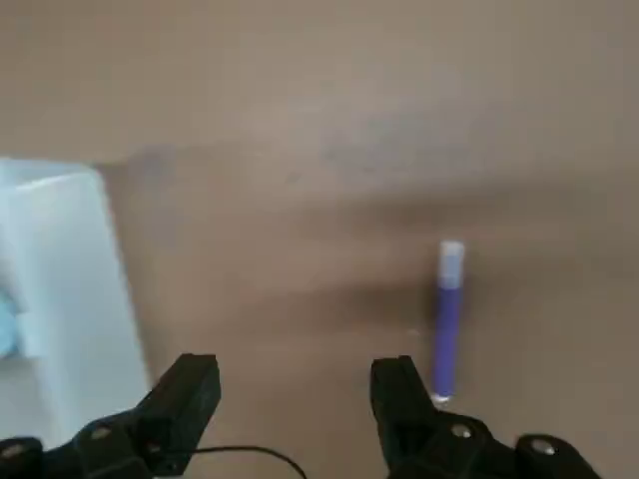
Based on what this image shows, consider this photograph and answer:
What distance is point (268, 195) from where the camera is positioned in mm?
312

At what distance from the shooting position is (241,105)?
0.301 meters

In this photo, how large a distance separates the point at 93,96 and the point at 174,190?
102mm

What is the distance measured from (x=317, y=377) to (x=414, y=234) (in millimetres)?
152

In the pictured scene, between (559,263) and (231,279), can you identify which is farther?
(231,279)

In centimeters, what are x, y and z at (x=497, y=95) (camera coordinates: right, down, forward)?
(12.3, -10.4, 26.9)

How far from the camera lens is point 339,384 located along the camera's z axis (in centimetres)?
33.7

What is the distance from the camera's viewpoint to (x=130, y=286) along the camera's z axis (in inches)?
13.84

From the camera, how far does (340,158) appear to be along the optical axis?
0.296 meters

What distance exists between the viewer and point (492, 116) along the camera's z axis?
0.893 ft

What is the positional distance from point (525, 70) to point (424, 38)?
73 millimetres

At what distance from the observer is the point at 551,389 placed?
307 millimetres

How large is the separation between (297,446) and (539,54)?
0.375 metres

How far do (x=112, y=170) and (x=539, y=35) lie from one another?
34.4 centimetres

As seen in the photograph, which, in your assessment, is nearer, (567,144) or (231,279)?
(567,144)

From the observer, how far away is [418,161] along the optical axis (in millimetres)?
287

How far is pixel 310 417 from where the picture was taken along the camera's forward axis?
349 millimetres

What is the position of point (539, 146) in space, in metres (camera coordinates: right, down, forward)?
(0.154, -0.069, 0.271)

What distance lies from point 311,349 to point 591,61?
0.972 feet

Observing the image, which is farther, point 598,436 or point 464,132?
point 598,436

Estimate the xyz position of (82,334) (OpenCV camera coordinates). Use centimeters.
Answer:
(-23.2, 8.8, 37.0)
